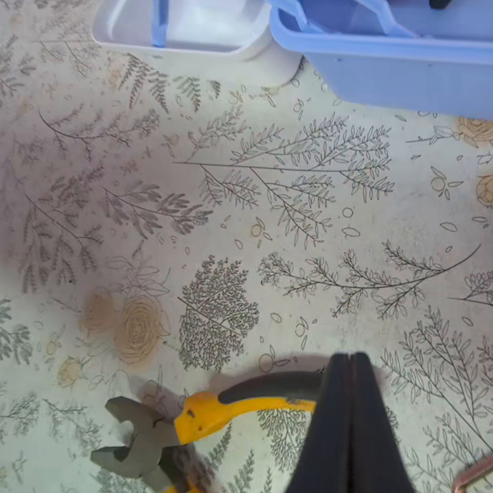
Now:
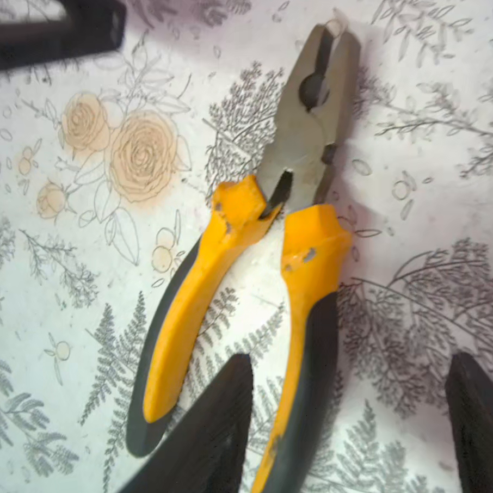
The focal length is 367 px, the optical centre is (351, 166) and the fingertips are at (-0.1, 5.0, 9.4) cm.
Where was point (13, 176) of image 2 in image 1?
[41, 356]
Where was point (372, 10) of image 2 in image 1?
[278, 217]
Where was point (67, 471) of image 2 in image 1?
out of view
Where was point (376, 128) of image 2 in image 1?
[283, 291]
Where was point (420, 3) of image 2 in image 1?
[303, 211]
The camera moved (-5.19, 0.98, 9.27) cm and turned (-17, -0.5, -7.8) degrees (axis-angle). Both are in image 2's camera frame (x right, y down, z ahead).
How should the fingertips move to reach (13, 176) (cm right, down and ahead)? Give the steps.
Same point in image 1: (41, 356)
Lens distortion: small
Without the rotation = (41, 356) rotated by (17, 0.5, 7.8) degrees = (58, 195)
Disparity in x = 58 − 13 = 45 px
Pixels from centre = 58 − 351 = -293 px
Depth = (focal length × move right − pixels from centre × move ahead) / disparity = (367 × (-5.19) − (-293) × 9.27) / 45 = (-1904.73 − (-2716.11)) / 45 = 811.38 / 45 = 18.0 cm
Right of the camera = (x − centre x) × depth / focal length = (13 − 351) × 18.0 / 367 = -16.6 cm
Down from the camera = (y − centre y) × depth / focal length = (176 − 166) × 18.0 / 367 = 0.5 cm
Offset = (right, down, depth) − fingertips = (-16.6, 0.5, 18.0) − (-0.1, 5.0, 9.4) = (-16.5, -4.5, 8.6) cm
Is that point where the fingertips would close? no
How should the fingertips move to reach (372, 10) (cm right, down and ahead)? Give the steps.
Same point in image 1: (278, 217)
Lens distortion: small
Without the rotation = (278, 217) rotated by (17, 0.5, 7.8) degrees = (282, 97)
Disparity in x = 282 − 372 = -90 px
Pixels from centre = 282 − 351 = -69 px
Depth = (focal length × move right − pixels from centre × move ahead) / disparity = (367 × (-5.19) − (-69) × 9.27) / (-90) = (-1904.73 − (-639.63)) / (-90) = -1265.1 / (-90) = 14.1 cm
Right of the camera ≈ 0.8 cm
Down from the camera ≈ -5.6 cm
Offset = (right, down, depth) − fingertips = (0.8, -5.6, 14.1) − (-0.1, 5.0, 9.4) = (0.9, -10.6, 4.7) cm
Is that point where the fingertips would close? no
